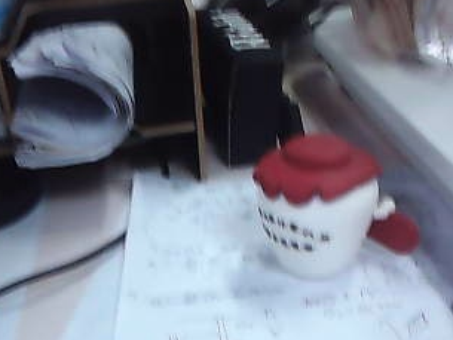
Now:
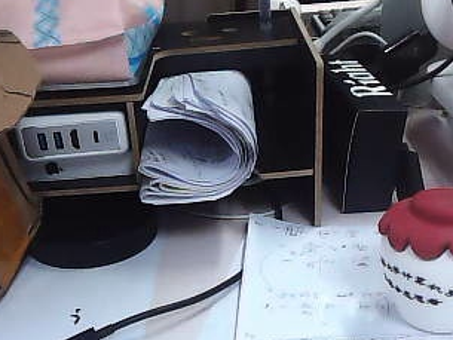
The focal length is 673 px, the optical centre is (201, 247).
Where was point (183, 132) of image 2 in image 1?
[55, 90]
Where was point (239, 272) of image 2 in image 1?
[124, 233]
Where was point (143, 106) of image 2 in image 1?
[10, 63]
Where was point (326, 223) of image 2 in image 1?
[212, 178]
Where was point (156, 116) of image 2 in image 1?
[24, 73]
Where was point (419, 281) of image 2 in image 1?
[293, 228]
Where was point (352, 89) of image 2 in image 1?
[232, 43]
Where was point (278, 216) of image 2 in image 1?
[165, 174]
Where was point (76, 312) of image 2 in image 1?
out of view
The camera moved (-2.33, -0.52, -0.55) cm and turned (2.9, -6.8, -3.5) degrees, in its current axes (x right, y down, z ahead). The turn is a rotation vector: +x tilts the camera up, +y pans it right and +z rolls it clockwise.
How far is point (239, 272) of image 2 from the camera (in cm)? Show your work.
Same point in image 1: (124, 233)
Lens distortion: small
Corrected for the turn = (124, 233) rotated by (-2.9, 6.8, 3.5) degrees = (204, 265)
Parallax in x = 204 - 239 = -35 px
Pixels from centre = 204 - 201 = 3 px
Depth = (focal length × move right - pixels from centre × move ahead) / parallax = (673 × (-2.33) - 3 × (-0.55)) / (-35) = (-1568.09 - (-1.65)) / (-35) = -1566.44 / (-35) = 44.8 cm
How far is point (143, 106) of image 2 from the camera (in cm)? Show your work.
Same point in image 1: (10, 63)
Lens distortion: small
Corrected for the turn = (10, 63) rotated by (-2.9, 6.8, 3.5) degrees = (106, 95)
Parallax in x = 106 - 143 = -37 px
Pixels from centre = 106 - 201 = -95 px
Depth = (focal length × move right - pixels from centre × move ahead) / parallax = (673 × (-2.33) - (-95) × (-0.55)) / (-37) = (-1568.09 - 52.25) / (-37) = -1620.34 / (-37) = 43.8 cm
